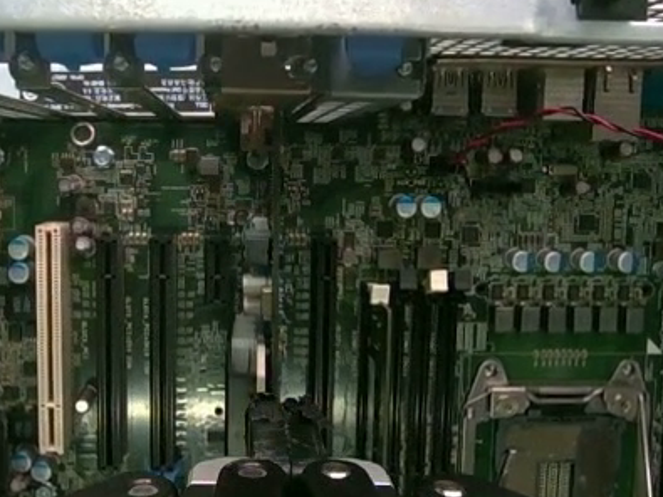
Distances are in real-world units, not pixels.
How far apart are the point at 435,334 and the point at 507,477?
0.07m

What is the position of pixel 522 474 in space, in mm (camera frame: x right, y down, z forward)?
(75, 90, 278)

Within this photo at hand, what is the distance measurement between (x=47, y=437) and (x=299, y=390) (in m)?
0.10

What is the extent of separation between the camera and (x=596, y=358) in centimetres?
27.8

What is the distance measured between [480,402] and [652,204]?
103 mm

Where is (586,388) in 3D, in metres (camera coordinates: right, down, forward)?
(0.100, 0.055, 0.277)

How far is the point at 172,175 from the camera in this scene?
24.6 centimetres

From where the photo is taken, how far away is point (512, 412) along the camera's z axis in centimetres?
27.2

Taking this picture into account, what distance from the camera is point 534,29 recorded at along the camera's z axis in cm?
10.6

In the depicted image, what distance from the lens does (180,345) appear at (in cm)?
25.3

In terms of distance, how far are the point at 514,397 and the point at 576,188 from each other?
0.08 metres

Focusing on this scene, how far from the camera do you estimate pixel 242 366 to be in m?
0.19

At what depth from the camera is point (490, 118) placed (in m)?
0.26

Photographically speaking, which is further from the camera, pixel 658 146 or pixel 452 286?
pixel 658 146

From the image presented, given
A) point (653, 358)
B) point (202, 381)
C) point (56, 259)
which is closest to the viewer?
point (56, 259)

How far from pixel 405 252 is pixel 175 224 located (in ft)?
0.29

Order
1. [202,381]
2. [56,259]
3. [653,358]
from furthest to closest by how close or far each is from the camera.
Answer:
[653,358] > [202,381] > [56,259]

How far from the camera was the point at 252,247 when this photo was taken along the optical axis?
189mm

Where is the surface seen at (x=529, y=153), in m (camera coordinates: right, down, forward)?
(0.075, -0.037, 0.263)

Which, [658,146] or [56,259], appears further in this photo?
[658,146]

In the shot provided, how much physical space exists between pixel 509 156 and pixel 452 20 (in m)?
0.16

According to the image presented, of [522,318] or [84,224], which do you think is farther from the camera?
[522,318]

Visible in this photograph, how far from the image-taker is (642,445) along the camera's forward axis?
284 mm
